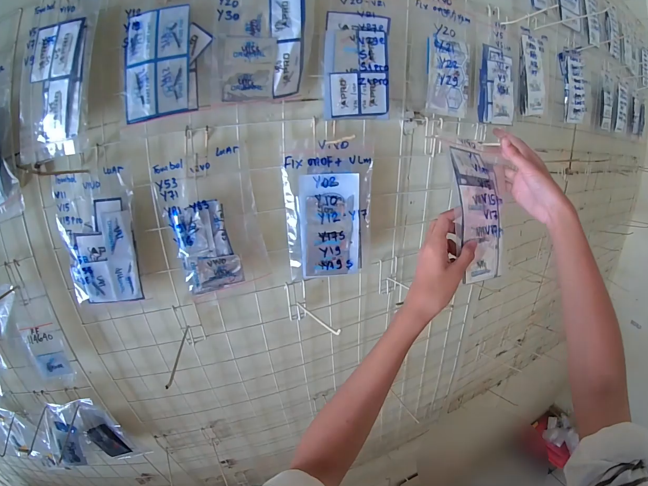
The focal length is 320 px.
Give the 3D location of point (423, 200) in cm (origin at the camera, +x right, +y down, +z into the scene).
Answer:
(16.8, -7.3, 52.4)

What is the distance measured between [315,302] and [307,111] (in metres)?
0.302

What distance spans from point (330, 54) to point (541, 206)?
328 mm

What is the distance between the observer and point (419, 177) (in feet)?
1.644

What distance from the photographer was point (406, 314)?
1.047ft

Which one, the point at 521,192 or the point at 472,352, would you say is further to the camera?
the point at 472,352

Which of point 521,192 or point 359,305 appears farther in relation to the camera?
point 359,305

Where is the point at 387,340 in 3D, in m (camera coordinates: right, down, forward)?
(0.064, 0.102, 0.320)

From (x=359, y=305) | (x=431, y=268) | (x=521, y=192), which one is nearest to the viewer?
(x=431, y=268)

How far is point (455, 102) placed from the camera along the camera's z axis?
1.430 feet

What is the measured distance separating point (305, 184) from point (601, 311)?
384 millimetres

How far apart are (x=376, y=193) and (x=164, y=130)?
1.050 feet

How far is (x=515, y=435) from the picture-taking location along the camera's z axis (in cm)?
117.1

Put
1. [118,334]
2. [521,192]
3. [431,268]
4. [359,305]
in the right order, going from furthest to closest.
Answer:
[359,305]
[118,334]
[521,192]
[431,268]

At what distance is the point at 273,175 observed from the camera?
16.19 inches

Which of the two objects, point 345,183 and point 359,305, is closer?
point 345,183

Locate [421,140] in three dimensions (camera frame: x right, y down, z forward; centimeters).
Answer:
(14.9, -16.2, 47.1)

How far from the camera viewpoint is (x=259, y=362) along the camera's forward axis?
550mm

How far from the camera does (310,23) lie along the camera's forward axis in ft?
1.070

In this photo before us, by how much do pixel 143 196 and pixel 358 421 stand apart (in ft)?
1.171

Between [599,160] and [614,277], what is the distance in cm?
78.2

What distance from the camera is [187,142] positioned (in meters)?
0.356

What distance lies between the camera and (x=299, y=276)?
18.81 inches
